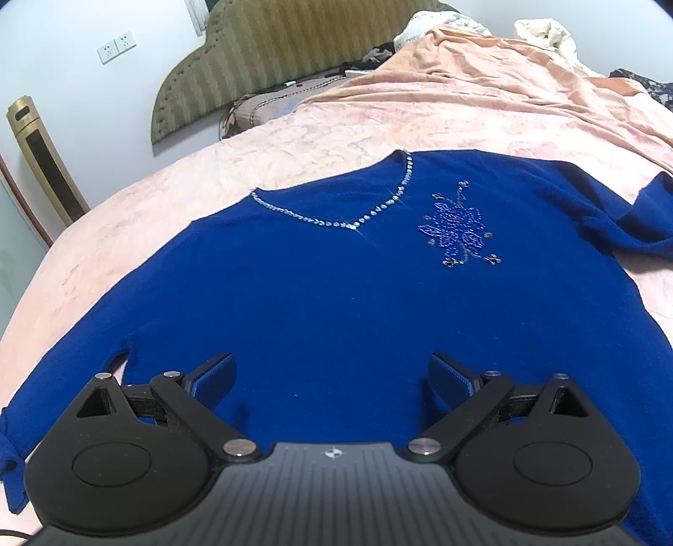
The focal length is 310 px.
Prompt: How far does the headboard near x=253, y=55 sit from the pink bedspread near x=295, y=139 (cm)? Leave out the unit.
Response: 105.3

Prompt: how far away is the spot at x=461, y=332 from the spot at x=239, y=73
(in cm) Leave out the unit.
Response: 147.8

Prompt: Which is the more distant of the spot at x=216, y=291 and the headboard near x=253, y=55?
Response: headboard near x=253, y=55

